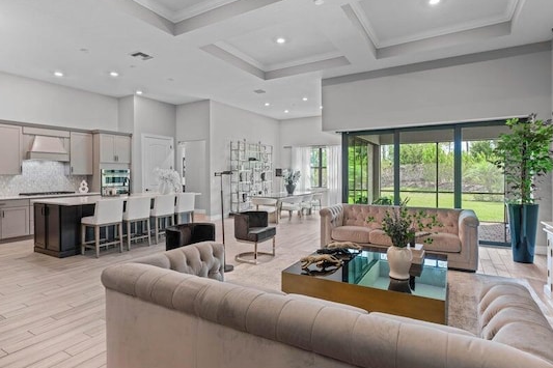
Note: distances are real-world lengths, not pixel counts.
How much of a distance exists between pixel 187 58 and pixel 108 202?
2781 mm

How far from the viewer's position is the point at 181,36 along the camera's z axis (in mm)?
4608

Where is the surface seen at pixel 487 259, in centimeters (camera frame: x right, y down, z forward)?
(331, 118, 479)

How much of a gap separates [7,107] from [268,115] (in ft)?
22.3

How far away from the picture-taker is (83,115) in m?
7.88

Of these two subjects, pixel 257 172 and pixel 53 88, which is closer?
pixel 53 88

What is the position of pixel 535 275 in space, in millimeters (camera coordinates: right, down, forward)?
(3444, 1207, 4028)

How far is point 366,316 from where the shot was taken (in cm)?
117

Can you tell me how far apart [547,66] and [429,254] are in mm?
3765

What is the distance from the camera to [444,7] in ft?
13.6

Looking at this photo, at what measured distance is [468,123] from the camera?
564 cm

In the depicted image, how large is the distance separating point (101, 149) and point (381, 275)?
23.8 feet

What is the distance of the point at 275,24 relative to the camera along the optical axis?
4294 millimetres

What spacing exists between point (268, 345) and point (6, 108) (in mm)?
8024

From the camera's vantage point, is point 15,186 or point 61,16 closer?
point 61,16

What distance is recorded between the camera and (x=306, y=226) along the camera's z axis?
7.93 meters

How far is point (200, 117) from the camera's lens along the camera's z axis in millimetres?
8925

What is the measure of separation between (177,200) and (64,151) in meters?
3.13

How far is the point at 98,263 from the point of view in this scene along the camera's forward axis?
15.6ft

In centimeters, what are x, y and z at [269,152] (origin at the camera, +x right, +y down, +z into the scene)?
(-24, -113, 1123)

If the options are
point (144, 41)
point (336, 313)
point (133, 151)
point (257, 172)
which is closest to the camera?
point (336, 313)

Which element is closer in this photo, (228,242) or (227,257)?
(227,257)

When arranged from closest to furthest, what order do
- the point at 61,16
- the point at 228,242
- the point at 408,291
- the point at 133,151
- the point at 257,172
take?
the point at 408,291 < the point at 61,16 < the point at 228,242 < the point at 133,151 < the point at 257,172
